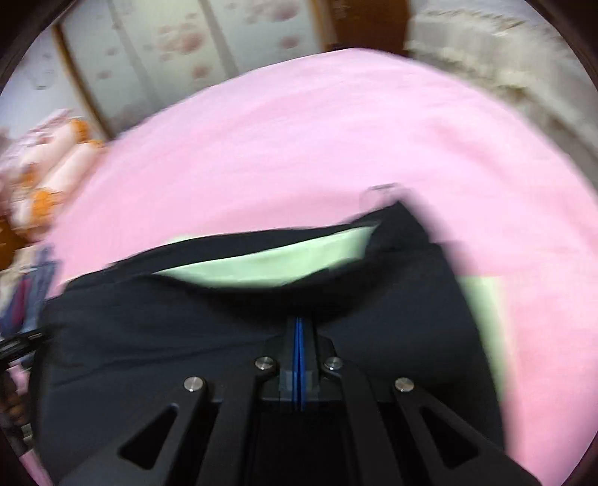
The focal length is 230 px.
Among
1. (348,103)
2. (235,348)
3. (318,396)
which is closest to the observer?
(318,396)

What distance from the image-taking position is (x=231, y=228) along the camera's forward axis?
17.0 cm

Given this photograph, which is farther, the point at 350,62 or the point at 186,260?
the point at 350,62

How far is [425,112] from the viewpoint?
0.230 m

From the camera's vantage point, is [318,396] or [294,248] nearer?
[318,396]

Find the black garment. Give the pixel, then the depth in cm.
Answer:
(186,317), 13.5 cm

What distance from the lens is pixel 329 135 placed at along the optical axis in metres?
0.227

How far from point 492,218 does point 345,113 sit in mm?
228

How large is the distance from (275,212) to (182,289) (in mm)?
87

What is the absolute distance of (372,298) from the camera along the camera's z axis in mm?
116

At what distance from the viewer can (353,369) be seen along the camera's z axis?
75 millimetres

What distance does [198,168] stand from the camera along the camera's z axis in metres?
0.262

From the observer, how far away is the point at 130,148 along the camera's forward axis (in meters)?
0.604

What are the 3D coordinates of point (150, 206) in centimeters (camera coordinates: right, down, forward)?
(-19.2, -6.5, 24.7)

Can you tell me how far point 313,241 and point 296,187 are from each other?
6.4cm

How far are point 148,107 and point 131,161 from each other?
1.577 meters

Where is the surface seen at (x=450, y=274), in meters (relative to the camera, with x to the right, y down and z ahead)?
(0.085, 0.010, 0.109)

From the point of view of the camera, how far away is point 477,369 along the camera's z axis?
78 millimetres
